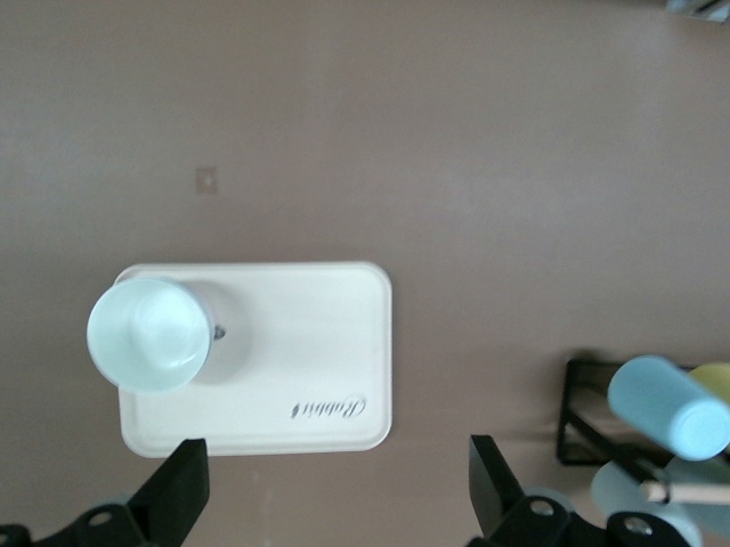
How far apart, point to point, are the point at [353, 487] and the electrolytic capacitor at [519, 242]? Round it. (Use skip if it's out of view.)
skip
How far is the point at [266, 108] to the point at [340, 492]? Round it.
46 cm.
